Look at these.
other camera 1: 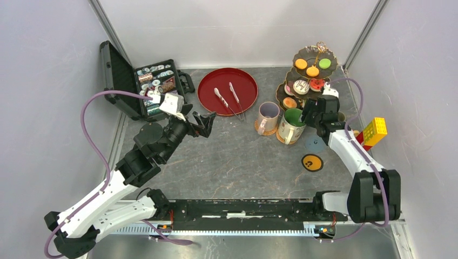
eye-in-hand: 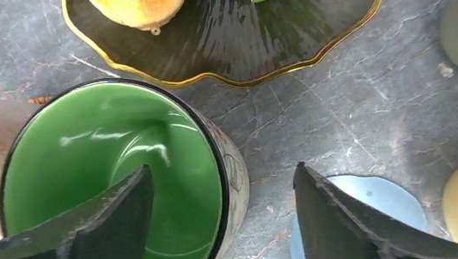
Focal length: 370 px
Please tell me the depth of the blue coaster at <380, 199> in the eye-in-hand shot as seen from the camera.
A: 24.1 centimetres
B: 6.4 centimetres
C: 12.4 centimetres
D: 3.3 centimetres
A

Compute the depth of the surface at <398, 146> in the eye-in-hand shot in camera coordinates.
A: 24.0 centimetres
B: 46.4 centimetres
A

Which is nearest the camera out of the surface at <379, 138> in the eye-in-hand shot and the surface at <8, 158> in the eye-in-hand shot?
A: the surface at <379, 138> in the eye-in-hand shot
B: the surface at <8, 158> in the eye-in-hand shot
B

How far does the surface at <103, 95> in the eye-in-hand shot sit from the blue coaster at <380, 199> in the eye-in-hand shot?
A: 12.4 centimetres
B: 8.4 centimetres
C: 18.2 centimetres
C

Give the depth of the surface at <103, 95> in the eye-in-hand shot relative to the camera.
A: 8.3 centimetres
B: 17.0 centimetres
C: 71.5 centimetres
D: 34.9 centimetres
B

